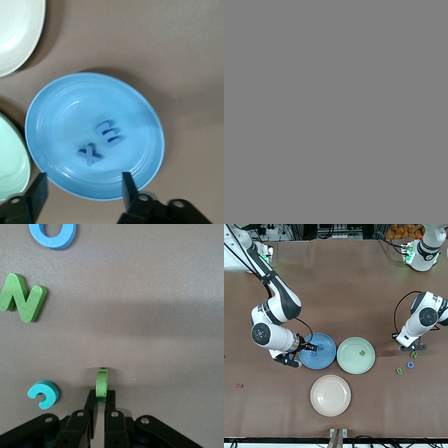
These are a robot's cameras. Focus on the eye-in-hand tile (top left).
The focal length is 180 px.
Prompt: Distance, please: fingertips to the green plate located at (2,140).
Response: approximately 9 in

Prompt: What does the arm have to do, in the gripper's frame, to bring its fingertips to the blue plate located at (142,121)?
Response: right by 3 in, up by 2 in, forward by 3 in

